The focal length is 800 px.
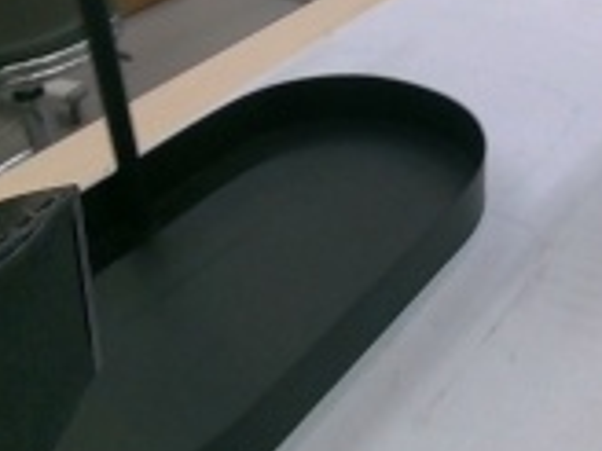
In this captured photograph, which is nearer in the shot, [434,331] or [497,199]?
[434,331]

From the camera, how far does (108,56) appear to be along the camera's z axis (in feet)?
1.131

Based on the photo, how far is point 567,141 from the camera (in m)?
0.429

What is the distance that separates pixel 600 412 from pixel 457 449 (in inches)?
2.18

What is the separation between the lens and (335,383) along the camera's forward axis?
12.40 inches

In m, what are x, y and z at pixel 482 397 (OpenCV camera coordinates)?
(0.069, 0.065, 0.300)

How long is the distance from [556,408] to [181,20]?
2131 millimetres

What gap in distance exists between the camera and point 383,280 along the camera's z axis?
318 mm

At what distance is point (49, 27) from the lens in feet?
3.756

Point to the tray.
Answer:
[295, 269]

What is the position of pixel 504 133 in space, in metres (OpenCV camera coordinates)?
(0.116, -0.052, 0.443)

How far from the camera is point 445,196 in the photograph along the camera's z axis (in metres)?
0.399

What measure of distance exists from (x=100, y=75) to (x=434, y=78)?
0.230 m

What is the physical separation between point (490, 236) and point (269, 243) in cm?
10.5

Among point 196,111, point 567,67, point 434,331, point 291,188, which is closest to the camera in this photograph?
point 434,331

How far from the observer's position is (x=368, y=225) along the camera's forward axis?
391mm

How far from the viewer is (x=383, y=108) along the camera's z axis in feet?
1.498
